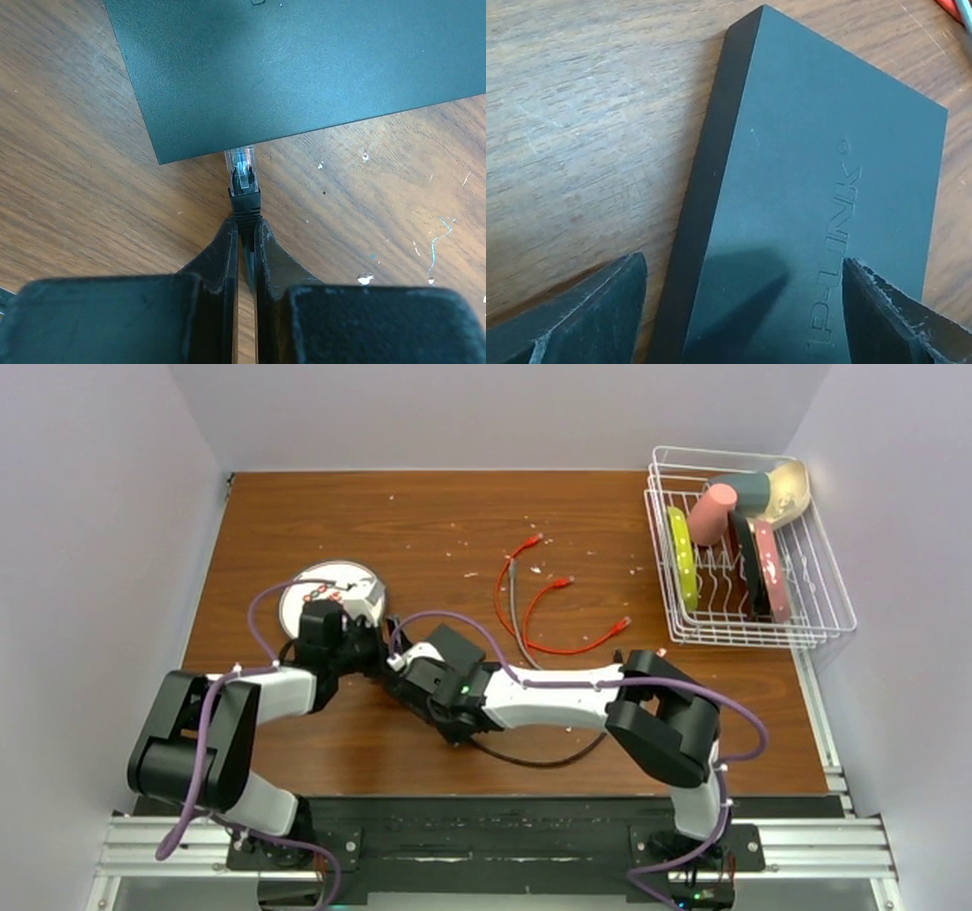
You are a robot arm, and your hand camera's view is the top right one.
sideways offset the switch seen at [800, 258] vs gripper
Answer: right by 18 millimetres
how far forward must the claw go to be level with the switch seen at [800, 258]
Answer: approx. 11 millimetres
